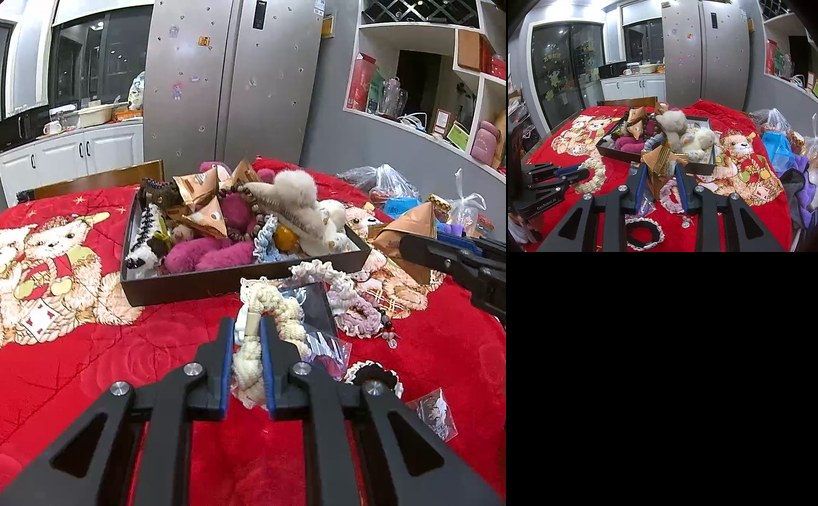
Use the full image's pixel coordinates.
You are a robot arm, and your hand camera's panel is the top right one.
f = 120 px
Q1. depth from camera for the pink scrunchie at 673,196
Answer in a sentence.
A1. The range from the camera to the pink scrunchie at 673,196 is 21.3 centimeters.

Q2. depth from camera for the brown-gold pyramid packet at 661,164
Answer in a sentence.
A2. The range from the camera to the brown-gold pyramid packet at 661,164 is 10.7 centimeters.

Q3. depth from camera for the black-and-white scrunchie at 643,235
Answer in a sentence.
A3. The range from the camera to the black-and-white scrunchie at 643,235 is 14.6 centimeters.

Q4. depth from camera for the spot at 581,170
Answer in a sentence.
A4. The range from the camera to the spot at 581,170 is 14.9 centimeters.

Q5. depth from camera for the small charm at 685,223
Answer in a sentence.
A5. The range from the camera to the small charm at 685,223 is 16.2 centimeters.

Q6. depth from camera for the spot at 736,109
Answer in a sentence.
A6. The range from the camera to the spot at 736,109 is 108.8 centimeters.

